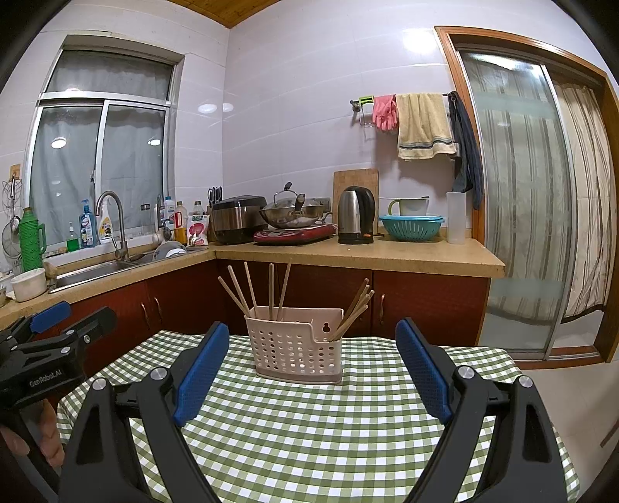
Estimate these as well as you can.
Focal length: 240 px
Tell me how far it is between the surface at (255,138) and the kettle at (356,215).
A) 107 centimetres
B) 154 centimetres
A) 107 centimetres
Depth-wise, the lidded wok at (295,215) or the tan counter at (387,257): which comes first?
A) the lidded wok
B) the tan counter
B) the tan counter
How far from the camera would you say the rice cooker at (237,219) is?
A) 24 centimetres
B) 113 centimetres
C) 40 centimetres
D) 67 centimetres
B) 113 centimetres
By how much does the camera's distance to the teal colander at (412,228) exceed its distance to the green-checked cloth at (348,426)?
A) 57 centimetres
B) 117 centimetres
A) 57 centimetres
Tell me the distance between the camera and the surface at (255,138).
A) 149 centimetres
B) 79 centimetres
A) 149 centimetres
At what distance from the camera does the pale perforated caddy at (295,348) appear?
A) 42 centimetres
B) 82 centimetres
A) 42 centimetres
what is distance of the kettle at (356,215) to the camera
A) 32 centimetres
B) 19 centimetres
C) 54 centimetres
D) 91 centimetres
D) 91 centimetres
